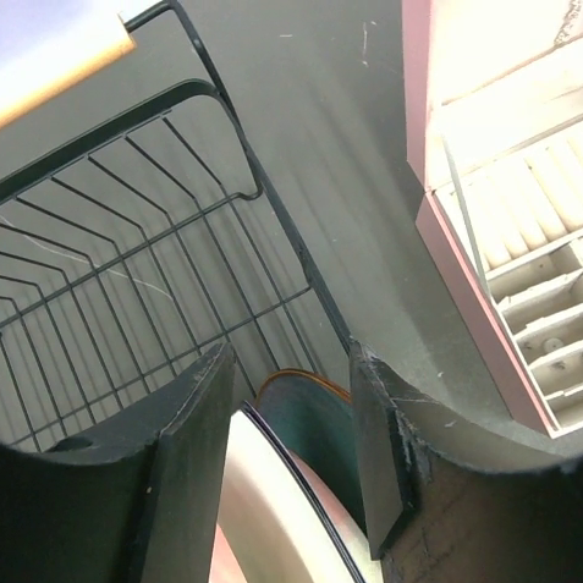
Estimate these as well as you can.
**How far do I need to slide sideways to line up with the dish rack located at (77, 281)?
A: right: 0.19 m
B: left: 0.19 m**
B: left: 0.19 m

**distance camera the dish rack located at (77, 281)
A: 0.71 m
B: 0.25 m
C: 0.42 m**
C: 0.42 m

